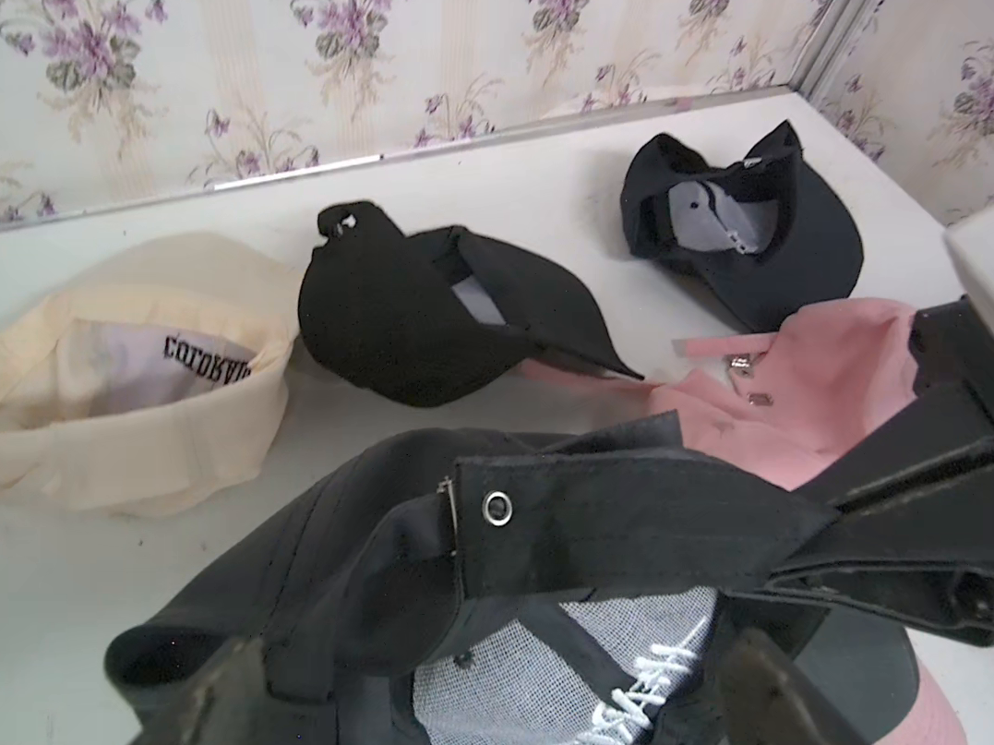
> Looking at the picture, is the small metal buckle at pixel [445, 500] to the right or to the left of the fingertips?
Left
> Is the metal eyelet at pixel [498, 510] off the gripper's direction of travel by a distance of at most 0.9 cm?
No
